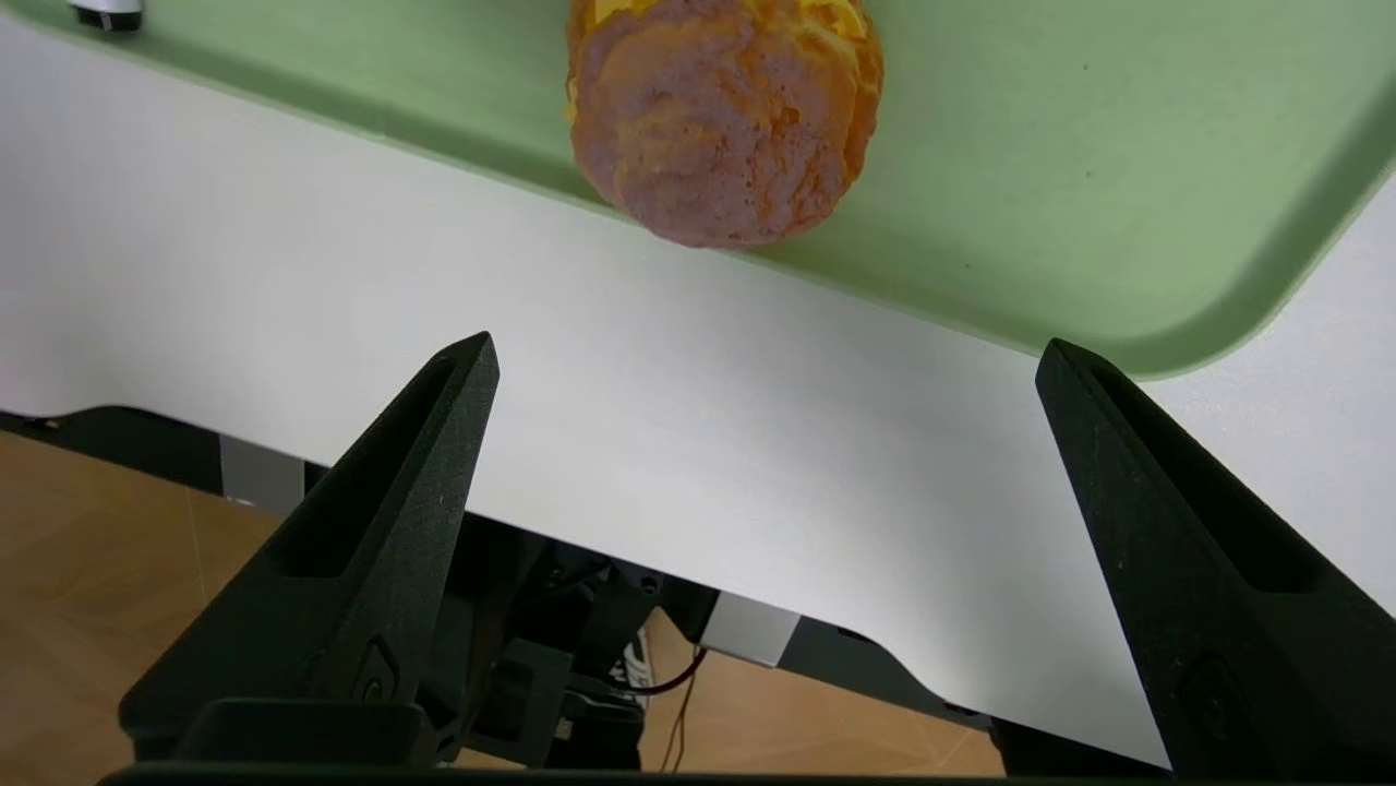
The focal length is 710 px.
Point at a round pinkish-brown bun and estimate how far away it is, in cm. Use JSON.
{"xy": [726, 120], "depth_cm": 14.2}
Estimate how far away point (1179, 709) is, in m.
0.087
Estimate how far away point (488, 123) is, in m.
0.205
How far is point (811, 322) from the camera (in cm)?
22.5
